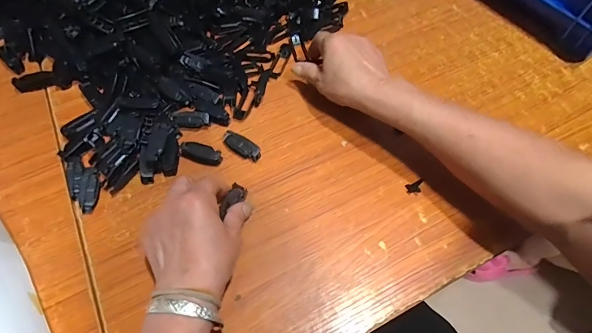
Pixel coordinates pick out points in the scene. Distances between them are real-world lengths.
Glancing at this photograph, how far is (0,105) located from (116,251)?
0.873 ft

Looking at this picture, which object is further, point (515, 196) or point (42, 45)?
point (42, 45)

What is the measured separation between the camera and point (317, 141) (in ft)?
1.44

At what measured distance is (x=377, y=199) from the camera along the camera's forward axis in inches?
15.77

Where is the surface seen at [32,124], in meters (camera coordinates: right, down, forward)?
(-0.326, -0.051, 0.441)

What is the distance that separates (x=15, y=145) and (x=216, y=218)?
0.29 meters

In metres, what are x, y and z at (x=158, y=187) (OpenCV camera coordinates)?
(-0.156, 0.023, 0.405)

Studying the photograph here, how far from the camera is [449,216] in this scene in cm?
39.4

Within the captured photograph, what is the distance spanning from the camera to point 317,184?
408 mm

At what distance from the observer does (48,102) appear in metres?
0.46

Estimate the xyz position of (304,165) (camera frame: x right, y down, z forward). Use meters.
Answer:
(0.010, -0.001, 0.422)

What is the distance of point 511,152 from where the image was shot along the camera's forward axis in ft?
1.01

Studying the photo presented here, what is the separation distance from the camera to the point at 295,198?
400mm

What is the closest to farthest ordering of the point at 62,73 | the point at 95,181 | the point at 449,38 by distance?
the point at 95,181, the point at 62,73, the point at 449,38

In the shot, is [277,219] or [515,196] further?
[277,219]

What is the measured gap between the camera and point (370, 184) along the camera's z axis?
41.0cm

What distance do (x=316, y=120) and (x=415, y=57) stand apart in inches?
7.06

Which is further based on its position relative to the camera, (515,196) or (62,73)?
(62,73)

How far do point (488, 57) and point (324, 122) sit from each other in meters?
0.26

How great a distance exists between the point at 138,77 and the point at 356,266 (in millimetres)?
342

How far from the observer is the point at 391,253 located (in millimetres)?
372

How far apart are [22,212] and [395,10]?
561mm

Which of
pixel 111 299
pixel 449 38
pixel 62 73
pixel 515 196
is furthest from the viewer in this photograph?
pixel 449 38
